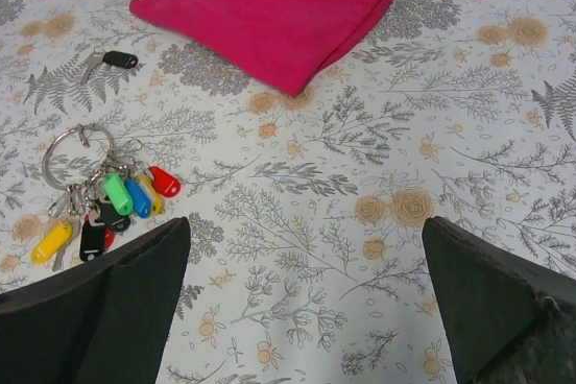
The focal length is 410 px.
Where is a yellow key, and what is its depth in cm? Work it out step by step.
Pixel: (61, 232)
Edges: (33, 261), (70, 224)
Size in pixels = √((70 − 33)² + (261 − 224)²) = 52 px
Real size ≈ 5.0 cm
Depth = focal length × real size ÷ size in pixels = 410 × 5.0 ÷ 52 = 39.4 cm
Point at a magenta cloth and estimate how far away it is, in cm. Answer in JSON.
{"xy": [271, 2], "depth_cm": 51.2}
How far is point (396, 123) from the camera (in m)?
0.436
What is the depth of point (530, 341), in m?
0.079
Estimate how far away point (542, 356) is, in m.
0.074
